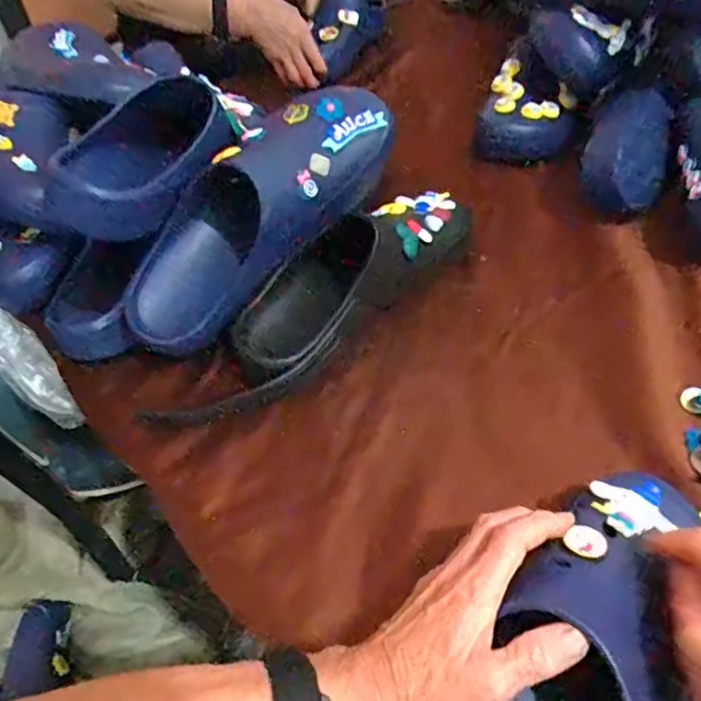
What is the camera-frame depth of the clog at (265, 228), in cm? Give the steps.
Edges: (129, 330), (381, 99)
Physical size across the line of sight ~ 31.0 cm
Size in the image = sqrt((381 - 129)**2 + (330 - 99)**2) = 342 px
Focal length ~ 600 px
Depth = focal length * physical size / size in the image = 600 * 31.0 / 342 = 54.4 cm
